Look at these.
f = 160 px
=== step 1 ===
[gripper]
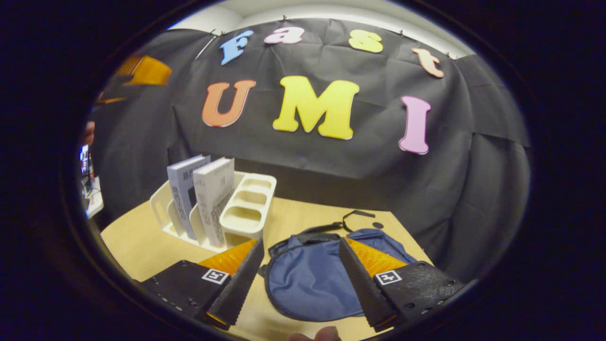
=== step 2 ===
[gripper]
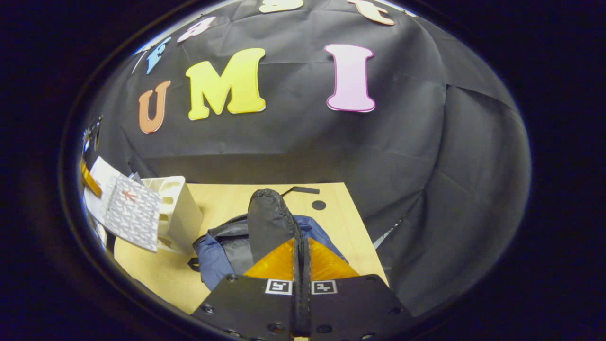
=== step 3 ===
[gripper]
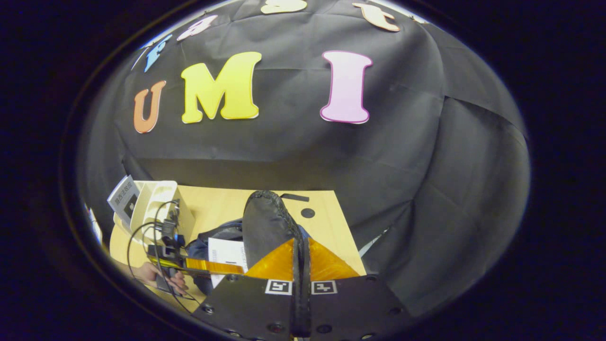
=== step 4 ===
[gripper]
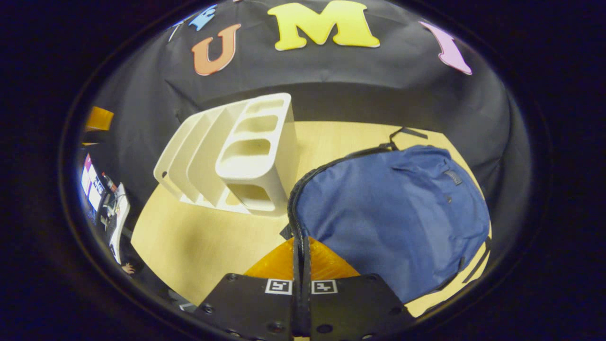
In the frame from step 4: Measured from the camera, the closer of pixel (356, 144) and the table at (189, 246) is the table at (189, 246).
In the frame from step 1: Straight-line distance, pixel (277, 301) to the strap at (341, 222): 44 cm.
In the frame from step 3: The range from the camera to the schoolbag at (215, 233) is 41 cm.
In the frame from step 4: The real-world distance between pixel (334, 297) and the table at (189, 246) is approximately 45 cm.
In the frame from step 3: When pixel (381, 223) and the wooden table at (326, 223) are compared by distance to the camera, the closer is the wooden table at (326, 223).
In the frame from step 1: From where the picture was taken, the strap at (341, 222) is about 60 cm away.
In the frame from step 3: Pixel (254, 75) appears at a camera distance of 39 cm.
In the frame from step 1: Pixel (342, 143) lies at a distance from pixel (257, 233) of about 53 cm.
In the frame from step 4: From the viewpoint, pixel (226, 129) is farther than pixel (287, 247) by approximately 26 cm.
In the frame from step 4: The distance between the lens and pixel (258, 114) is 32 cm.
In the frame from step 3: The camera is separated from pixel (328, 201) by 67 cm.
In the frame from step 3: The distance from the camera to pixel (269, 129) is 51 cm.
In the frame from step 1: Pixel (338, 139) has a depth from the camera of 63 cm.
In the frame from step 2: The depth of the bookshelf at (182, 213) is 37 cm.
